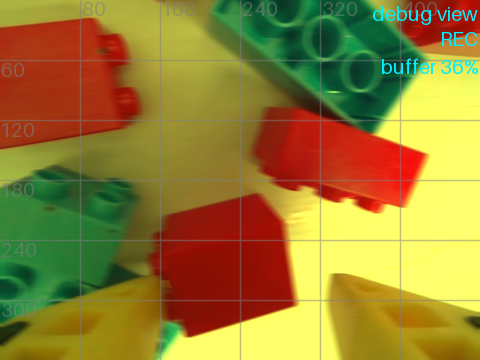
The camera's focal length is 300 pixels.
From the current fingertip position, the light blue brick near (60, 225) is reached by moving 49 mm left, 27 mm up and 5 mm back.
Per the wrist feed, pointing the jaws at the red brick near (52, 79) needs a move up.
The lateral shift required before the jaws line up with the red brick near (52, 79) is 55 mm left.
